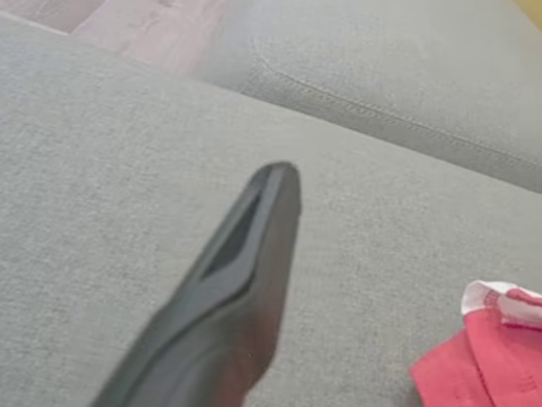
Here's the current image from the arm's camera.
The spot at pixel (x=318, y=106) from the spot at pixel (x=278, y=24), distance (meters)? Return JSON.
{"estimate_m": 0.136}

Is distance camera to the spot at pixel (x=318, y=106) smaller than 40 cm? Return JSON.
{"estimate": false}

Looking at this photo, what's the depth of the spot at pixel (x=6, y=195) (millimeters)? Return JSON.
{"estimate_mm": 345}

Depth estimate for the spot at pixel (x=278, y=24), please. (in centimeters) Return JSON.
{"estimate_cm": 75.7}

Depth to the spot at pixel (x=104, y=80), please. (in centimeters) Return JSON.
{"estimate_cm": 47.1}

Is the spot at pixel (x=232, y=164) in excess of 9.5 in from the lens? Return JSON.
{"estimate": true}

